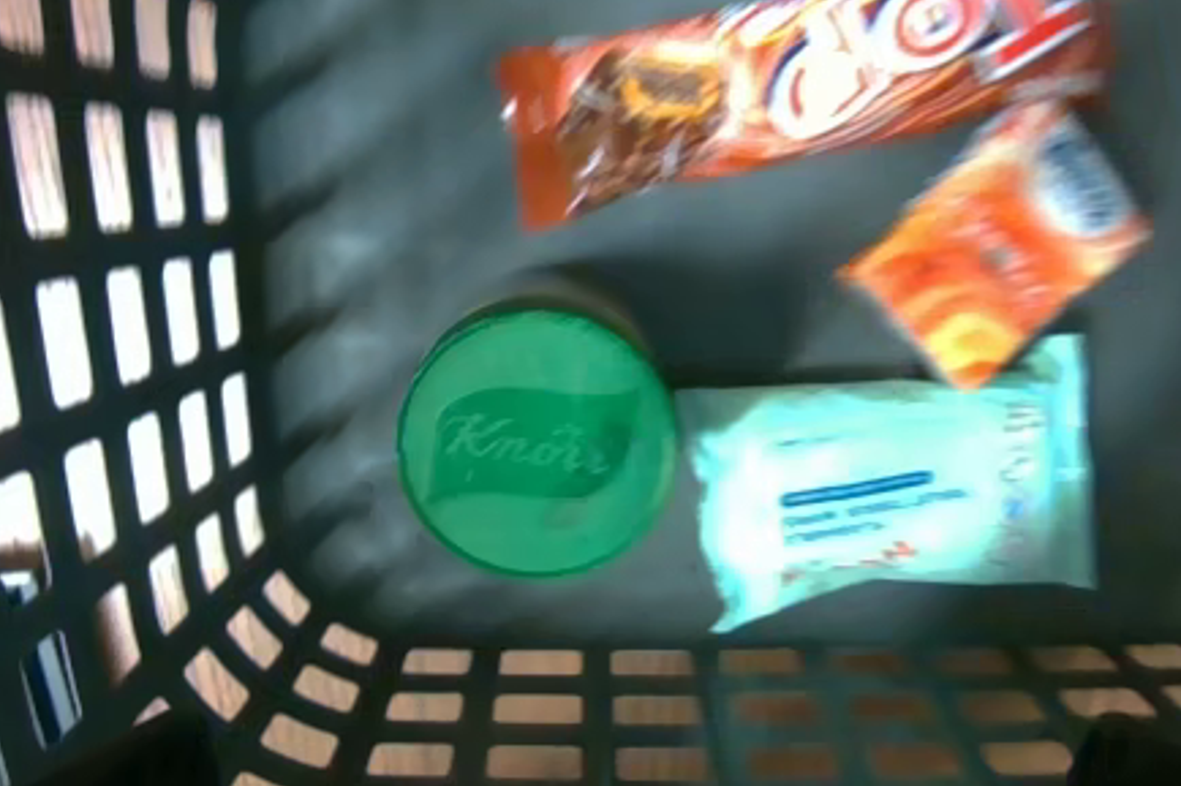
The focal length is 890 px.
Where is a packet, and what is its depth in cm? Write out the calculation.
Location: (888, 480)
Edges: (700, 516), (1090, 459)
Size in pixels = √((1090 − 700)² + (516 − 459)²) = 394 px
Physical size ≈ 12.9 cm
Distance from the camera = focal length × physical size / size in pixels = 890 × 12.9 / 394 = 29.1 cm
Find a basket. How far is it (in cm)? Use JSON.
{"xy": [61, 417], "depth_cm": 18.4}
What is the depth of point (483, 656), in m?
0.296
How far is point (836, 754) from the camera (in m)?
0.258
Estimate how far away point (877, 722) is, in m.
0.273
